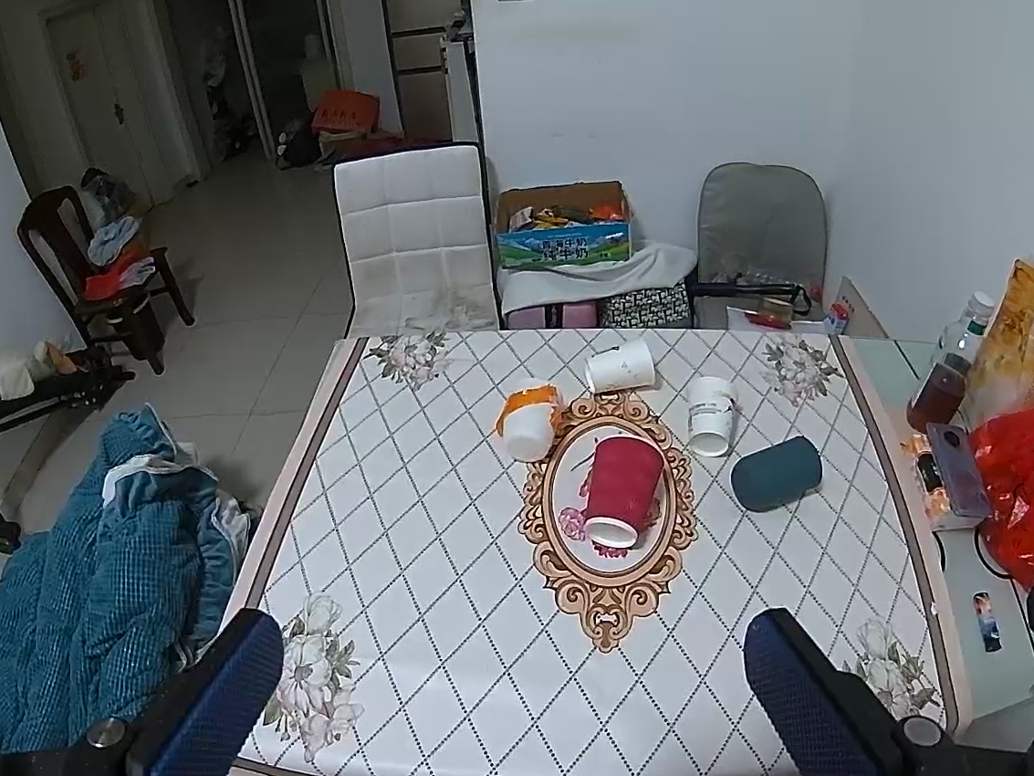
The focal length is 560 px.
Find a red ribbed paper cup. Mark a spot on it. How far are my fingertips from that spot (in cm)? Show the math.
Where the fingertips would meet: at (512, 594), depth ≈ 13.1 cm
Red ribbed paper cup: at (621, 490), depth ≈ 60.7 cm
Forward = object depth − fingertip depth = 60.7 − 13.1 = 47.6 cm
Right of the fingertips ≈ 11.9 cm
Down from the fingertips ≈ 1.2 cm
Distance = √(forward² + right² + down²) = √(47.6² + 11.9² + 1.2²) = 49.1 cm
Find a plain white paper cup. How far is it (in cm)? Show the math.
Position in the image: (619, 366)
Edge pixels: (585, 375), (653, 361)
Size in pixels = √((653 − 585)² + (375 − 361)²) = 69 px
Actual size ≈ 9.7 cm
Depth = focal length × actual size / size in pixels = 560 × 9.7 / 69 = 78.7 cm
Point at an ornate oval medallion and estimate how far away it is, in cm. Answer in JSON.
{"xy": [604, 603], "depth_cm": 58.5}
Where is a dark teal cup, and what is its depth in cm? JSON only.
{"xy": [775, 473], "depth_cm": 61.2}
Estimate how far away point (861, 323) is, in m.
1.214
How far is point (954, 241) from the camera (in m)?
0.779
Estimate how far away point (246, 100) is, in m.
3.944
